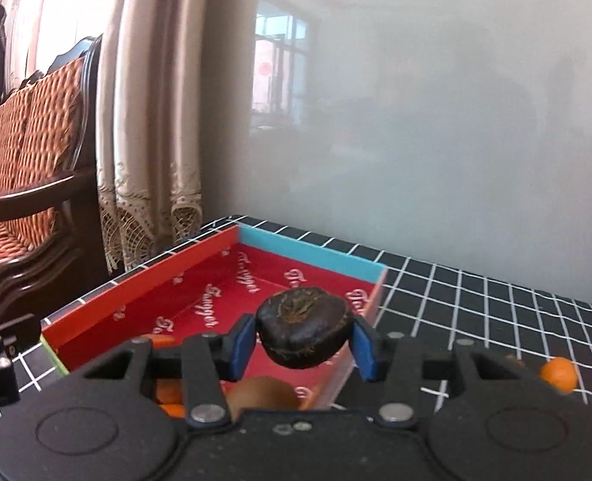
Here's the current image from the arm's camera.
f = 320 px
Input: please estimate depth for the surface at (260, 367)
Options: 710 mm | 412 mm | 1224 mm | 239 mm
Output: 239 mm
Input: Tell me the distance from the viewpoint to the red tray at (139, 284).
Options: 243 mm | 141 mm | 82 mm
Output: 243 mm
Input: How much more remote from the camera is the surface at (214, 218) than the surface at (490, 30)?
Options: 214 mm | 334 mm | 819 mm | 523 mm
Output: 334 mm
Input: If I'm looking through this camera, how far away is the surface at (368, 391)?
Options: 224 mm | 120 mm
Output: 224 mm
